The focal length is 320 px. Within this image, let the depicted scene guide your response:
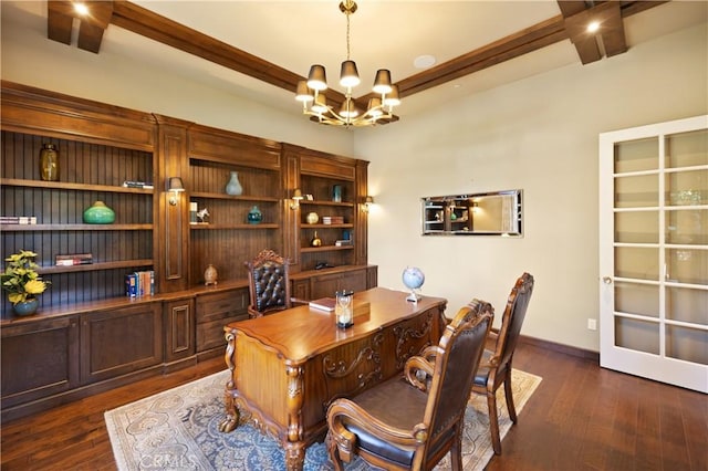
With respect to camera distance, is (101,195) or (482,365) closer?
(482,365)

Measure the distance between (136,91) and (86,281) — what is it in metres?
2.07

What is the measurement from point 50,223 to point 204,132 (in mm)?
1702

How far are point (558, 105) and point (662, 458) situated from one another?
3388mm

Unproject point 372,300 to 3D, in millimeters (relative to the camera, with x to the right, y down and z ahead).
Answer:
(166, 590, 2910)

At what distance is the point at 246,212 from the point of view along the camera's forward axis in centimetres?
450

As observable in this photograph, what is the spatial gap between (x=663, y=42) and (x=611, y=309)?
2.63m

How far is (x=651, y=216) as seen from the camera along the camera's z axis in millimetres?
3127

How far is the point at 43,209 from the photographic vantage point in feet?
9.64

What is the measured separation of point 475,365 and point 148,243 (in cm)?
355

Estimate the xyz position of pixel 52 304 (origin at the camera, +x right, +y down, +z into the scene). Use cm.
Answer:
(-278, 64, 295)

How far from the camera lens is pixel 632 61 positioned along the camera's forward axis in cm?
322

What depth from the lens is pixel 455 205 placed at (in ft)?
15.0

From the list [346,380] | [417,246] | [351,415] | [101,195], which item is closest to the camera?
[351,415]

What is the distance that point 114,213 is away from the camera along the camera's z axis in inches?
127

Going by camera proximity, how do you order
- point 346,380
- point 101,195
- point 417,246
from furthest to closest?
point 417,246 > point 101,195 > point 346,380

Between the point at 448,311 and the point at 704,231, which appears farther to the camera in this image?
the point at 448,311

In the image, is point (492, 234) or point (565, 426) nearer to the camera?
point (565, 426)

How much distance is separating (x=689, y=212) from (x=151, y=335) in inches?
206

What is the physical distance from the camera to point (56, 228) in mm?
2783

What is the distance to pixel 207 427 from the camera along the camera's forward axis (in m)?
2.31

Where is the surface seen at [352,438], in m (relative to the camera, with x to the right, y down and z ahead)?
(-0.01, 0.98, 1.54)

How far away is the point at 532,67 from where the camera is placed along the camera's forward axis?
12.0ft
